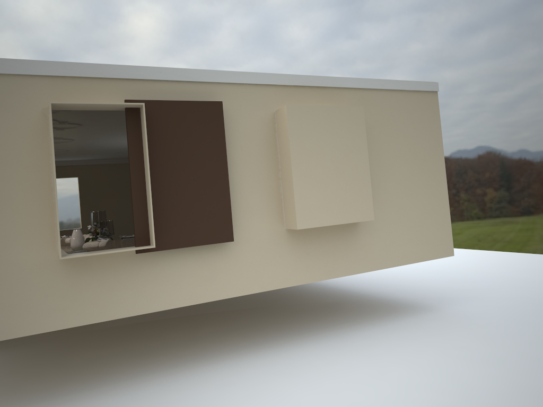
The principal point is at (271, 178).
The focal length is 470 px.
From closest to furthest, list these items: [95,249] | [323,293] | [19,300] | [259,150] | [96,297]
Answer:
[19,300], [96,297], [259,150], [95,249], [323,293]

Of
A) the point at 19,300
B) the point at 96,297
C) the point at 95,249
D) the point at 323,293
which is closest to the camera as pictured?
the point at 19,300

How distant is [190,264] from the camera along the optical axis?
4780mm

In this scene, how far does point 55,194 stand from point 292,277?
104 inches

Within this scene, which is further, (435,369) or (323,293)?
(323,293)

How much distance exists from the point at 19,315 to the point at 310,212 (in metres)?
2.94

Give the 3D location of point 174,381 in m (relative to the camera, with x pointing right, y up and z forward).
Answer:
(-0.96, -2.01, 4.66)

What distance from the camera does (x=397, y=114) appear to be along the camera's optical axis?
619 cm

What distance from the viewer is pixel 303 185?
5.13 metres

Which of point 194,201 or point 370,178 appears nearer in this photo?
point 194,201

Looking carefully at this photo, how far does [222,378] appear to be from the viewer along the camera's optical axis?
4633 mm

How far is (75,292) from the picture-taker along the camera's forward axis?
14.0ft

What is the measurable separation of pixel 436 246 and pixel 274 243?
96.1 inches

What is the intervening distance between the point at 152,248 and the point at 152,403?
1.37m

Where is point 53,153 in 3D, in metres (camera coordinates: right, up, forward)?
(-1.87, 0.21, 4.04)

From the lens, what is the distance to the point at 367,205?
5502 mm

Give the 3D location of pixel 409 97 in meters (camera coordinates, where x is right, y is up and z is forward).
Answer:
(1.85, 1.08, 6.30)

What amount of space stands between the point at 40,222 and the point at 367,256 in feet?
12.0

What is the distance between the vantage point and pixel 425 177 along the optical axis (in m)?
6.32

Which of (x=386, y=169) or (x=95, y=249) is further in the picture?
(x=95, y=249)

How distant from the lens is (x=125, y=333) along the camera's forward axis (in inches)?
262

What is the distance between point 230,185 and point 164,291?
1274mm

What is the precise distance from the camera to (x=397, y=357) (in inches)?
188
